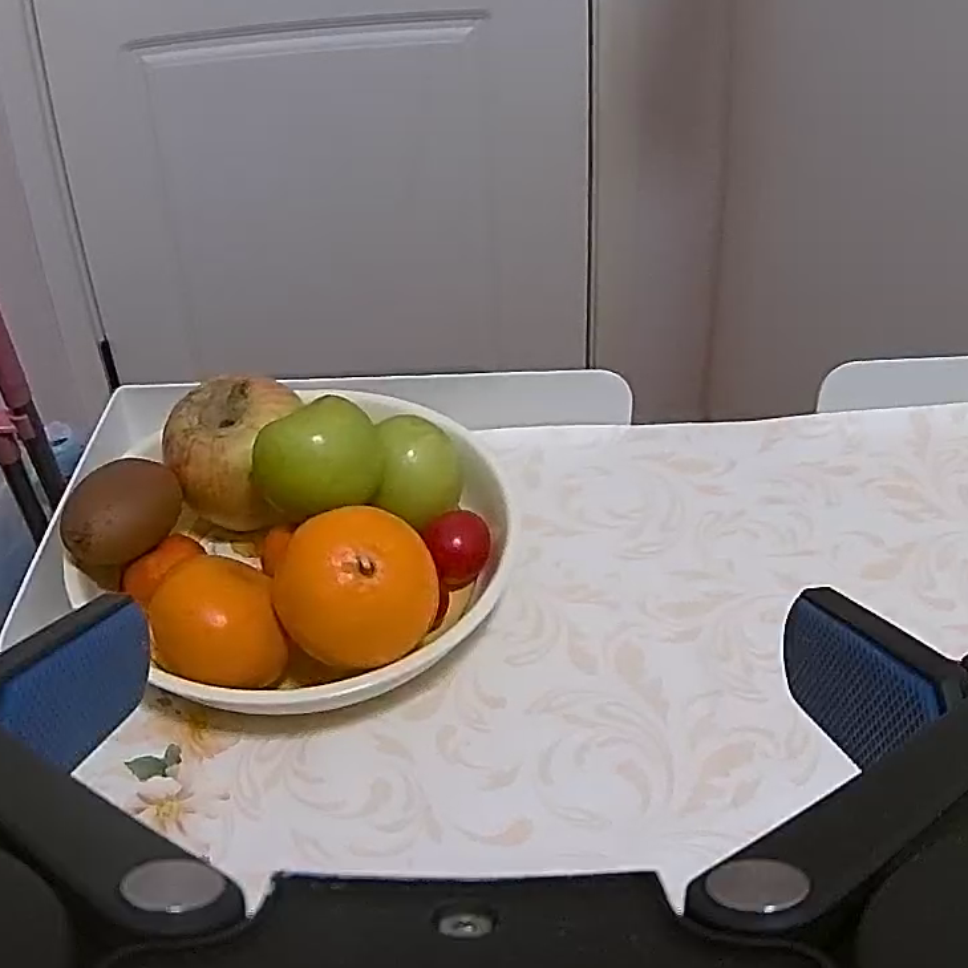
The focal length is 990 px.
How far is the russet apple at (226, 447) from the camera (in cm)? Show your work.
Actual size ≈ 7.1 cm
Edge pixels: (211, 526), (240, 376)
Size in the image = √((240 - 211)² + (526 - 376)²) = 153 px
Depth = focal length × actual size / size in the image = 990 × 7.1 / 153 = 45.9 cm
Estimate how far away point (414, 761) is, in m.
0.362
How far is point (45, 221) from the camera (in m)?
1.395
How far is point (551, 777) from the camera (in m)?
0.353
